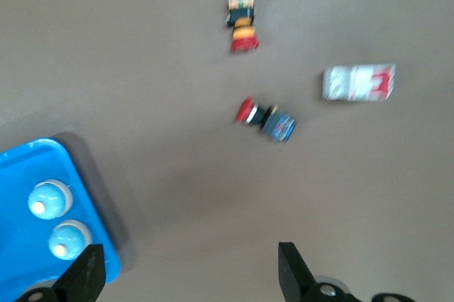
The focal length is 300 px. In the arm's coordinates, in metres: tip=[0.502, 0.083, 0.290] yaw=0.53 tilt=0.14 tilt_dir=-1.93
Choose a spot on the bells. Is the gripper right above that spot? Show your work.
Bells: at (48, 200)
Going straight down, the gripper lands at: (223, 140)
Error right in the image ~ -0.269 m
Error up in the image ~ -0.089 m
Image right, in the arm's axes = (cos(yaw), sin(yaw)) = (cos(0.53), sin(0.53)) = (0.863, 0.506)
Image up, in the arm's axes = (-sin(yaw), cos(yaw)) = (-0.506, 0.863)
Move = error right * image right + error up * image up = -0.269 * (0.863, 0.506) + (-0.089) * (-0.506, 0.863) = (-0.187, -0.213) m
New position = tip + move = (0.502, 0.083) + (-0.187, -0.213) = (0.315, -0.130) m
Distance to move = sqrt((-0.187)**2 + (-0.213)**2) = 0.283 m
Lined up (within 0.02 m)? 0.283 >= 0.02, so no
